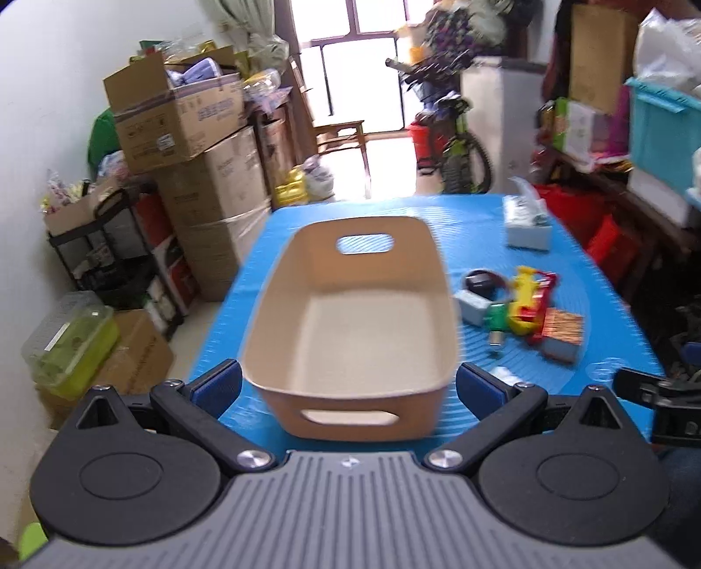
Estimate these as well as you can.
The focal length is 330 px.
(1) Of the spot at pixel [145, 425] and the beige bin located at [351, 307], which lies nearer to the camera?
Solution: the spot at pixel [145, 425]
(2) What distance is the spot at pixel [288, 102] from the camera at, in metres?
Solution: approx. 1.746 metres
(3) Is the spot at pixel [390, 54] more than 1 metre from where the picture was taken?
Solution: yes
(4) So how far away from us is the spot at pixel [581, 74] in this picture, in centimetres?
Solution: approx. 78.1 centimetres
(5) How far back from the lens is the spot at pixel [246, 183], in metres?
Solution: approx. 1.153 metres
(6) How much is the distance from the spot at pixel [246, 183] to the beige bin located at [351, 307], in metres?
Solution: approx. 0.889 metres
